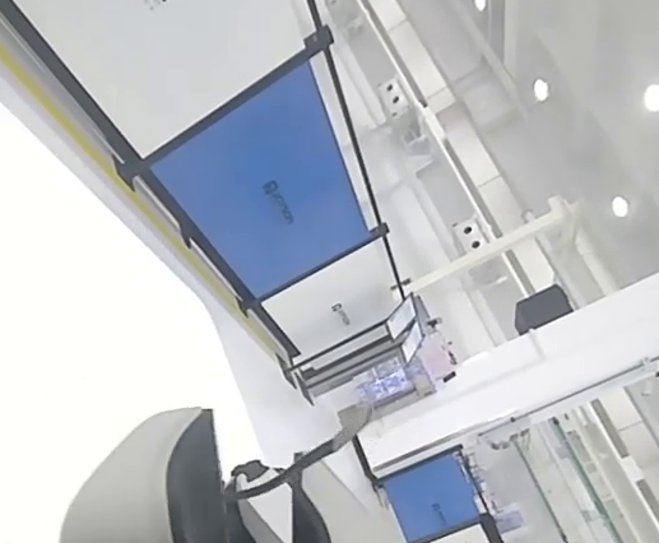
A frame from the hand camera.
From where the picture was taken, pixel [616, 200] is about 4.39 m away.
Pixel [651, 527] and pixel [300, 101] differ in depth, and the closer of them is pixel [300, 101].
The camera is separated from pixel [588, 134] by 4.51 m.
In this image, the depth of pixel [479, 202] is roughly 4.99 m.
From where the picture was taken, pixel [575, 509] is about 4.44 m away.
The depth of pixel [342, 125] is 2.34 m.
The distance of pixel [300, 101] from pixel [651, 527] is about 4.15 m.
